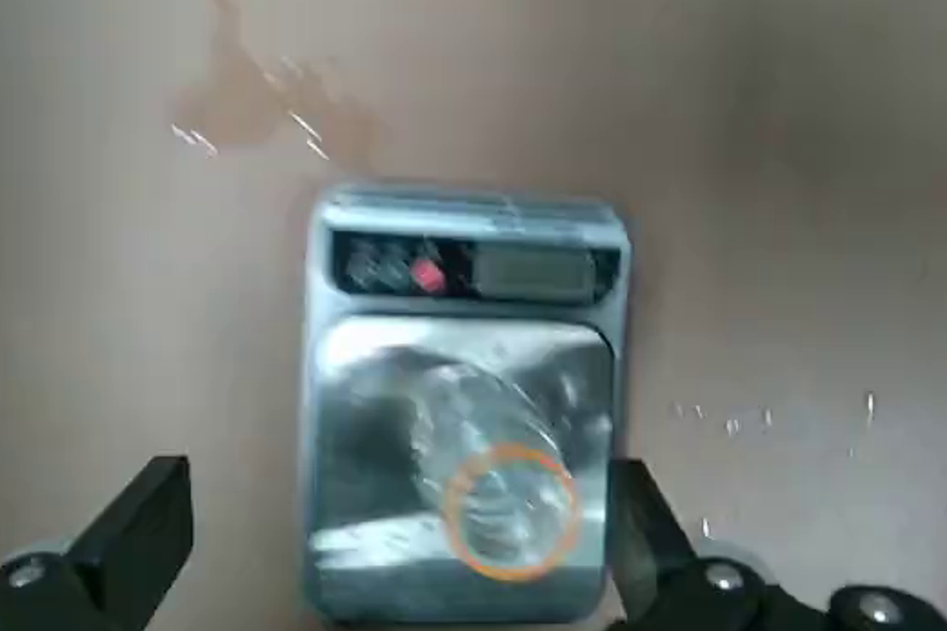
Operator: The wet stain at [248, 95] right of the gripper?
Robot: No.
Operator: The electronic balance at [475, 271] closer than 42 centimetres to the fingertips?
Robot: Yes.
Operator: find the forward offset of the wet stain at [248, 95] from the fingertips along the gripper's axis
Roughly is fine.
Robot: 21 centimetres.
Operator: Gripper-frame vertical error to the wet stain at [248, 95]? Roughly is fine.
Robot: Up by 10 centimetres.
